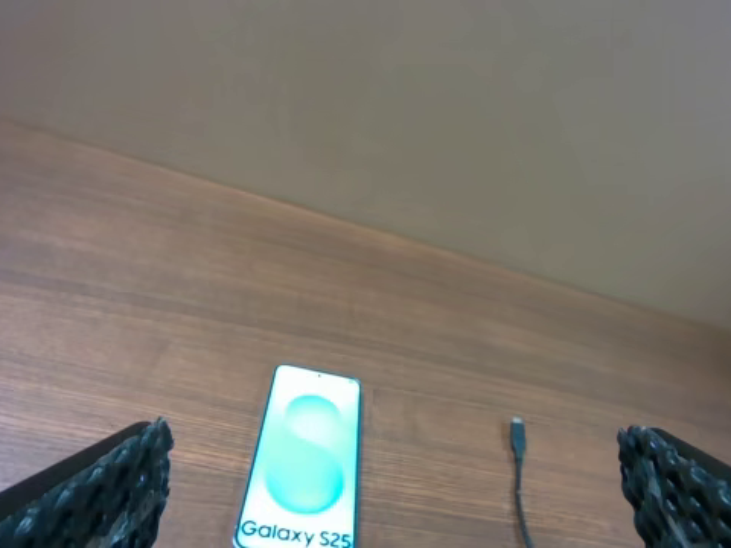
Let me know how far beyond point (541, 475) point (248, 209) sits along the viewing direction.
0.205 metres

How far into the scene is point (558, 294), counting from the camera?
0.658 metres

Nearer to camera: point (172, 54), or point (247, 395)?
Point (247, 395)

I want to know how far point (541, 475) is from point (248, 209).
0.417 metres

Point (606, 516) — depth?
0.369 metres

